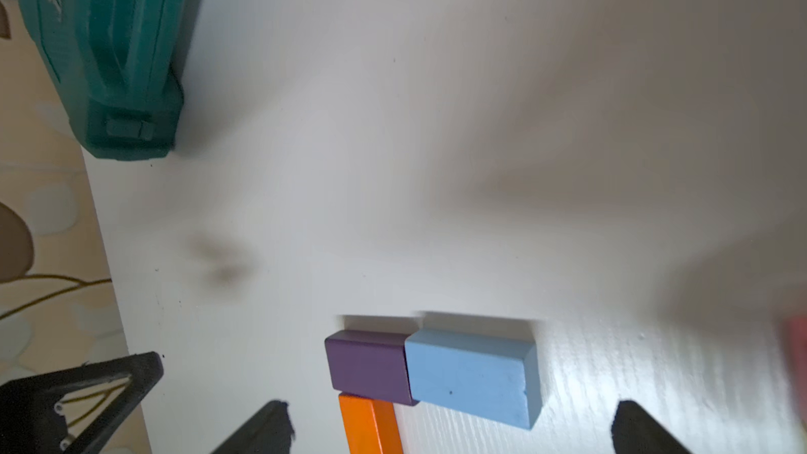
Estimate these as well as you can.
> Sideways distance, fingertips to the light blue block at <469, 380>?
10 millimeters right
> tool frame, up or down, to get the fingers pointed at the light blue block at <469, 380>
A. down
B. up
A
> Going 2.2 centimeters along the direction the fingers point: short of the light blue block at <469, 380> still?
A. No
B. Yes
B
